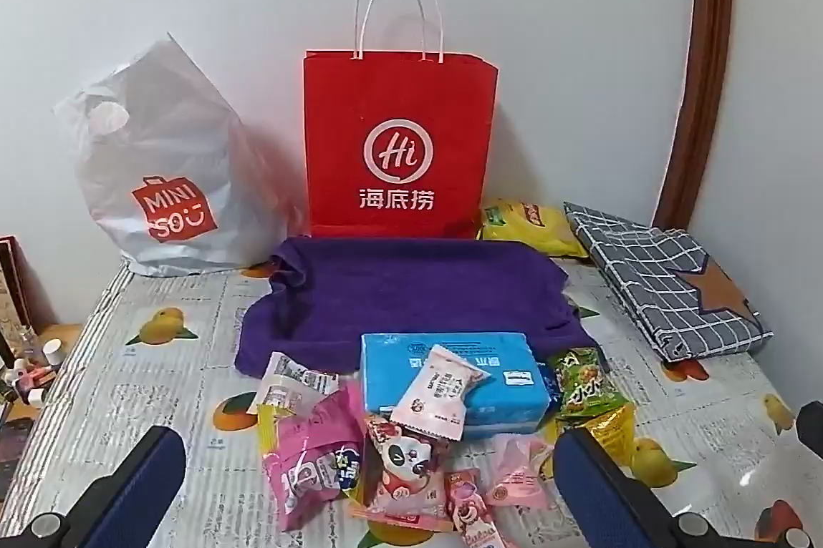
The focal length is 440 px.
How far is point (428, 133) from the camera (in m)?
0.506
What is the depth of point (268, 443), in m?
0.329
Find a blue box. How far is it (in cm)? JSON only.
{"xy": [510, 400], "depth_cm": 34.3}
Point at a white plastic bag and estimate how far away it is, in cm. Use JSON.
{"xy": [171, 174], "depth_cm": 45.7}
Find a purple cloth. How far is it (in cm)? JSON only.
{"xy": [339, 290], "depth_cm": 54.5}
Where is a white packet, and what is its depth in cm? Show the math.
Location: (430, 407)
Opposite edges: (412, 381), (465, 407)
Apparent span = sqrt((465 - 412)^2 + (407 - 381)^2) = 59 px
Physical span ≈ 4.6 cm
Depth = focal length * physical span / apparent span = 440 * 4.6 / 59 = 34.3 cm
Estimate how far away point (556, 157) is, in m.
0.673
